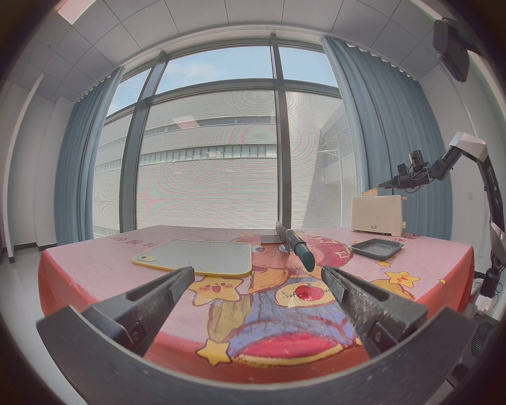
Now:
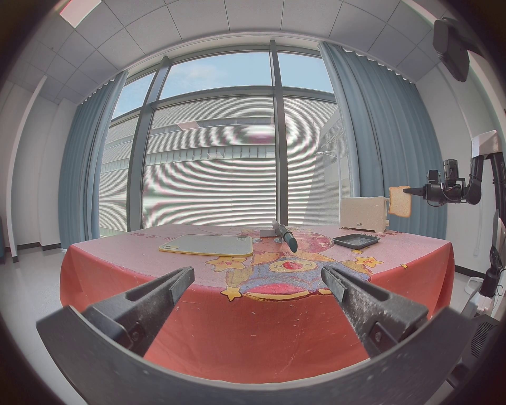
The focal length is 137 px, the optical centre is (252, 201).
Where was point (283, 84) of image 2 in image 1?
[285, 77]
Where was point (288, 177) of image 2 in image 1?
[291, 176]
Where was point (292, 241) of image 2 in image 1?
[308, 255]
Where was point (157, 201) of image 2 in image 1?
[150, 202]
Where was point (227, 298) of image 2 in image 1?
[207, 362]
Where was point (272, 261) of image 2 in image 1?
[279, 285]
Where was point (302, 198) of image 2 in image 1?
[302, 198]
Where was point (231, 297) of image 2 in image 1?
[213, 361]
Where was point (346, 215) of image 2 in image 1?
[358, 216]
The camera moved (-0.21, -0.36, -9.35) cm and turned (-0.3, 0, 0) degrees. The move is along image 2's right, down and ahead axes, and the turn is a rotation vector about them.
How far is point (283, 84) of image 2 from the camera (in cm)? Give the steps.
Same point in image 1: (285, 77)
Lens distortion: too large to triangulate
Depth by eye ≈ 107.0 cm
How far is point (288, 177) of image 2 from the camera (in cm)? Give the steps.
Same point in image 1: (291, 176)
Lens distortion: small
Without the rotation = (291, 176) rotated by (0.3, 0, 0) degrees = (291, 175)
Parallax in x = 291 - 288 = 3 px, too small to triangulate
Depth by eye ≈ 105.4 cm
